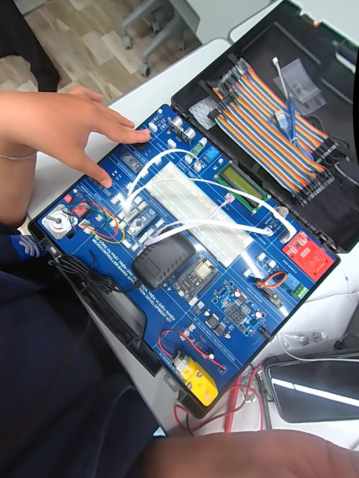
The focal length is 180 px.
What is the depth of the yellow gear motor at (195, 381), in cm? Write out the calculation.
Edge pixels: (174, 356), (215, 398)
Real span ≈ 7.4 cm
Apparent span = √((215 − 174)² + (398 − 356)²) = 59 px
Depth = focal length × real span ÷ apparent span = 180 × 7.4 ÷ 59 = 22.6 cm
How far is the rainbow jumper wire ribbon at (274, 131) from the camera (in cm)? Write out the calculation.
Edge pixels: (224, 73), (332, 182)
Real span ≈ 24.6 cm
Apparent span = √((332 − 224)² + (182 − 73)²) = 153 px
Depth = focal length × real span ÷ apparent span = 180 × 24.6 ÷ 153 = 28.9 cm
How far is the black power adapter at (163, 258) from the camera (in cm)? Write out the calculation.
Edge pixels: (139, 279), (186, 237)
Real span ≈ 8.4 cm
Apparent span = √((186 − 139)² + (279 − 237)²) = 63 px
Depth = focal length × real span ÷ apparent span = 180 × 8.4 ÷ 63 = 24.0 cm
